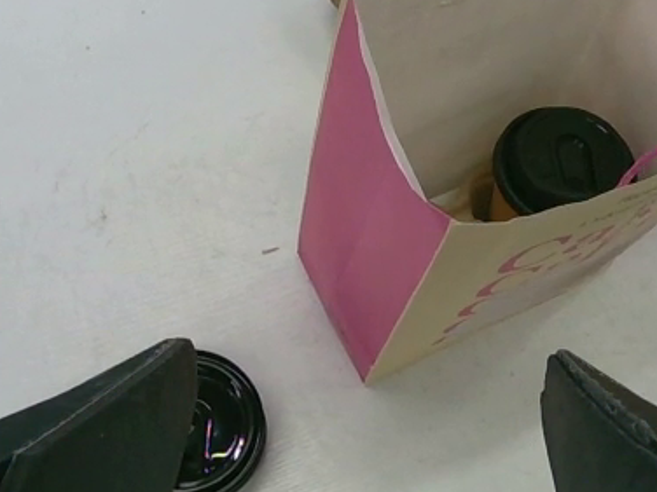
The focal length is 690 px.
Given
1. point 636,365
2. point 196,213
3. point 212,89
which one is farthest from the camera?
point 212,89

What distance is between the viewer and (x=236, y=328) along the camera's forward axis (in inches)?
18.83

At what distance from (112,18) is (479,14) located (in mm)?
379

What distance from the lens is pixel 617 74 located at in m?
0.41

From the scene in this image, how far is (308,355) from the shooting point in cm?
47.1

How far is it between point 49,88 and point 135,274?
185mm

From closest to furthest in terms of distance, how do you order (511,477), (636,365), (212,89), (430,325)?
(430,325) → (511,477) → (636,365) → (212,89)

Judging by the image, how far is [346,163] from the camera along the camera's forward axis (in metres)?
0.30

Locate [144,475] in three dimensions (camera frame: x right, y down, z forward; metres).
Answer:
(-0.032, 0.040, 0.122)

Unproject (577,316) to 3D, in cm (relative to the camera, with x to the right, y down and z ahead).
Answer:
(18.2, 5.2, 48.5)

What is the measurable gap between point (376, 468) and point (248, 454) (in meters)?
0.09

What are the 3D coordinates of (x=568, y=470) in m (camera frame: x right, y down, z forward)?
(0.044, 0.041, 0.120)

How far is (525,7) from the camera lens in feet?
1.17

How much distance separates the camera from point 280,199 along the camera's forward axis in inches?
20.79

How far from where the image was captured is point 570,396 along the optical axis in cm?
12.0

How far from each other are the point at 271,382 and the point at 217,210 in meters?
0.14

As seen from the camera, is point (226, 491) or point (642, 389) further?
point (642, 389)

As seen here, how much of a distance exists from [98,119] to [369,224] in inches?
13.14

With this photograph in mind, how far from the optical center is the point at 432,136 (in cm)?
42.3

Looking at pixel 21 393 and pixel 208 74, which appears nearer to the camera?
pixel 21 393

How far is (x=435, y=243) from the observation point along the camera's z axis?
0.24m

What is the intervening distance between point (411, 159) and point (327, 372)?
153mm
